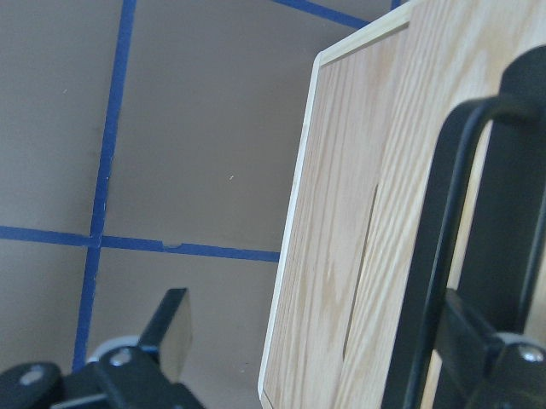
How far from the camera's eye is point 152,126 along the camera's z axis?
1.096ft

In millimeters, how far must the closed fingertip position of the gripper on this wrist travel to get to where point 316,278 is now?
146

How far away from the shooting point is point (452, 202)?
12.9 cm

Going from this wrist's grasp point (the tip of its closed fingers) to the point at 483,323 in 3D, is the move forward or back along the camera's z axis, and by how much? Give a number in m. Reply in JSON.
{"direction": "back", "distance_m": 0.041}

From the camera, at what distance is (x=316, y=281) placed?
0.304 meters

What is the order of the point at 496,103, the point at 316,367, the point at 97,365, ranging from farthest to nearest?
1. the point at 316,367
2. the point at 496,103
3. the point at 97,365

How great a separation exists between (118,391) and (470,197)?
148mm

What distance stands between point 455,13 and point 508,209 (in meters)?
0.108

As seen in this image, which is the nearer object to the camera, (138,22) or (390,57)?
(390,57)

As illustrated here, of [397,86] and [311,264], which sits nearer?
[397,86]

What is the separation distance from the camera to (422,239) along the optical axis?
139 mm

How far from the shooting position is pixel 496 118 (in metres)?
0.132

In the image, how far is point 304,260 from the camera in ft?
1.088

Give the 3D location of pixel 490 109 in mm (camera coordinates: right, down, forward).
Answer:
(67, -30, 128)

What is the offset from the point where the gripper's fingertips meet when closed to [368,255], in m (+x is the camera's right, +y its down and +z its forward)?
(0.041, -0.008, 0.078)

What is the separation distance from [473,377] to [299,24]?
0.329 m

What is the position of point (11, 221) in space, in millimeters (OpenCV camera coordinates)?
(-210, 15, 311)

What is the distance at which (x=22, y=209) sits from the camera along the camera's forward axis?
0.313 metres

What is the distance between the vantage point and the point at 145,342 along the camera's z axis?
0.109 m

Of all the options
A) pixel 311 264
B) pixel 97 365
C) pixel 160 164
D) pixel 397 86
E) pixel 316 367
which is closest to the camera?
pixel 97 365

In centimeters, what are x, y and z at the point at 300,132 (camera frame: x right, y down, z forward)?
(1.9, -6.6, 37.5)

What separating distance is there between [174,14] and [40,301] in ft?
0.851

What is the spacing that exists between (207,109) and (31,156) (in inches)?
5.61

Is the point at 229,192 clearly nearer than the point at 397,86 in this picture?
No

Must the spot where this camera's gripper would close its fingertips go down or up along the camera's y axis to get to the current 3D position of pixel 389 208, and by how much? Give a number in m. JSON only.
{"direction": "up", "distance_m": 0.036}

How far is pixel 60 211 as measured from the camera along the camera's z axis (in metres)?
0.321

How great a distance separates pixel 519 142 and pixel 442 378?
0.090 meters
